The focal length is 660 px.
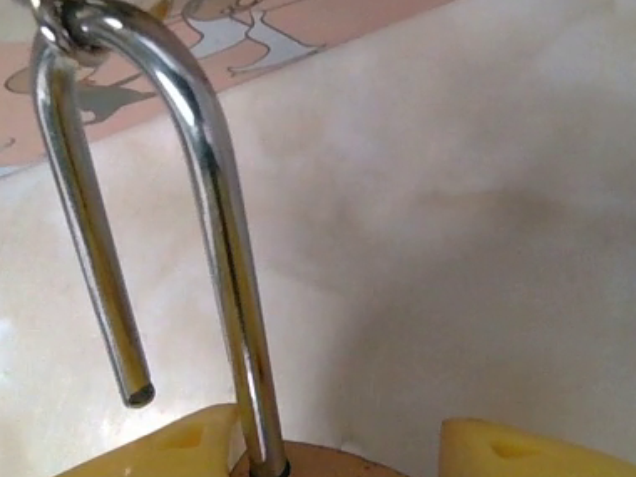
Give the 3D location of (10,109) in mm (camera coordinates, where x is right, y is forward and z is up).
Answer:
(-45, 95, 19)

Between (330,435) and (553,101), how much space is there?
2.50 inches

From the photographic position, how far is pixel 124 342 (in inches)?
3.28

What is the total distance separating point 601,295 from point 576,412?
0.058 feet

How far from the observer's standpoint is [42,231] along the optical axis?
0.129m

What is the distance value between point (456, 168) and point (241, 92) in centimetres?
3.9

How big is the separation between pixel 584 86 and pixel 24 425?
11.9 cm

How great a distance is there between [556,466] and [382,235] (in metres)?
0.043

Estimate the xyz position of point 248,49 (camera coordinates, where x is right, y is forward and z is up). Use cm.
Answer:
(-1.0, 9.7, 2.8)

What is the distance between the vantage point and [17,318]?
0.431ft

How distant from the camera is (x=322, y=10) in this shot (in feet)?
0.297

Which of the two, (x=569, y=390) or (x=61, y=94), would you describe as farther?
(x=569, y=390)

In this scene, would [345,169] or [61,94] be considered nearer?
[61,94]

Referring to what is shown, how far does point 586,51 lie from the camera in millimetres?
94

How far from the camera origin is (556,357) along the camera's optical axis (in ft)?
0.318

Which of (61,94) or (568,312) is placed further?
(568,312)

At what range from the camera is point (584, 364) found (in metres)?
0.096

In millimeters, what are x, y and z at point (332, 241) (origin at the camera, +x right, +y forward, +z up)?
(2, 108, 0)

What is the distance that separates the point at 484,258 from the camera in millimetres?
100

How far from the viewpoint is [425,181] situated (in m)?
0.103
